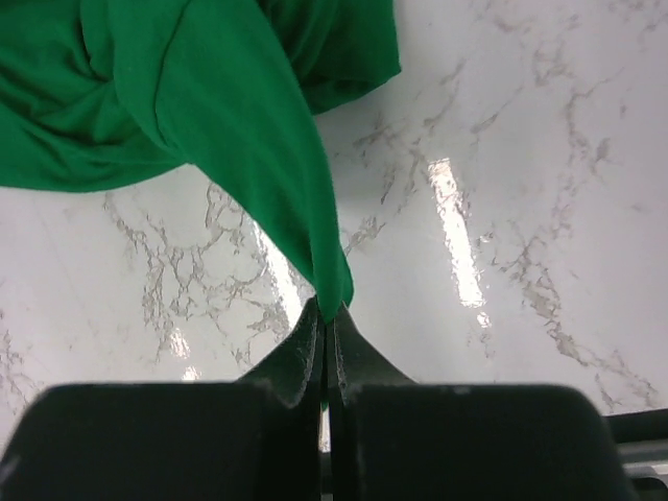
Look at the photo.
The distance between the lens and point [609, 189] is 23.0 centimeters.
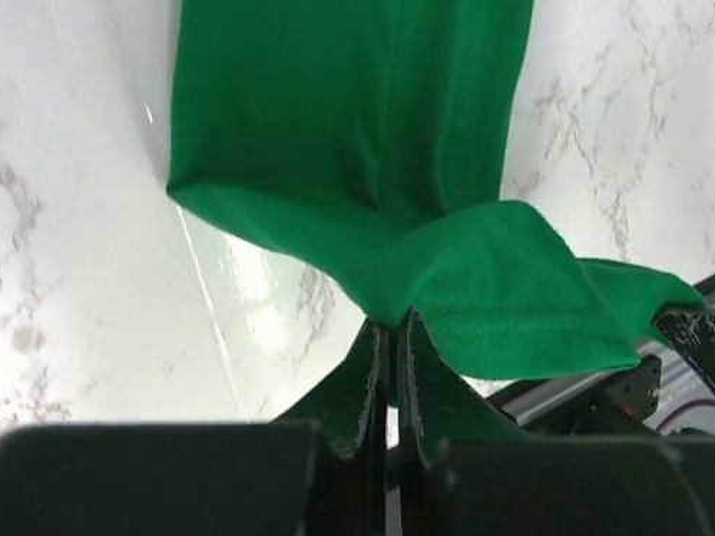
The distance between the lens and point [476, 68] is 32.2 centimeters.
